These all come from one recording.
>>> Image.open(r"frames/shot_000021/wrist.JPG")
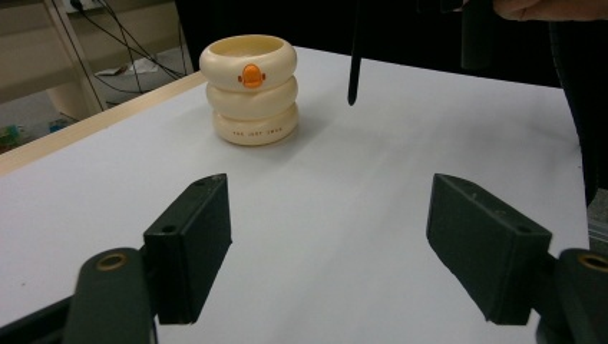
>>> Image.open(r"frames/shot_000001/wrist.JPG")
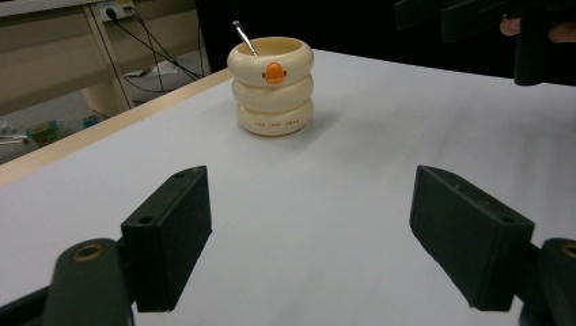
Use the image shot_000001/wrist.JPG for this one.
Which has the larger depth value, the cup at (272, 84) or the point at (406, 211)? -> The cup at (272, 84) is more distant.
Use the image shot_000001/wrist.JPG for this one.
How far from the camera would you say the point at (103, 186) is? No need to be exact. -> Somewhere near 31 cm.
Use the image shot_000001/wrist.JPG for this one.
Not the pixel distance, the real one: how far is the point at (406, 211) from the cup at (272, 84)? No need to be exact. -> Straight line: 19 cm.
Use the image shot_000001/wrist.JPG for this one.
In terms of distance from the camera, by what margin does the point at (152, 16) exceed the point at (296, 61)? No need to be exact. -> It's 109 cm deeper.
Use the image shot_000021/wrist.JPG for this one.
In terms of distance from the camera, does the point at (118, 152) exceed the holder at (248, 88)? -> yes
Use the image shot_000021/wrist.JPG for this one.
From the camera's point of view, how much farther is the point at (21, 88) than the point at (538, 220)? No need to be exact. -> It's 100 cm deeper.
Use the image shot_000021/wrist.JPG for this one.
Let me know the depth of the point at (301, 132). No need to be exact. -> Around 38 cm.
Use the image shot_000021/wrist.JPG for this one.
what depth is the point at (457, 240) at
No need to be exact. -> Roughly 9 cm.
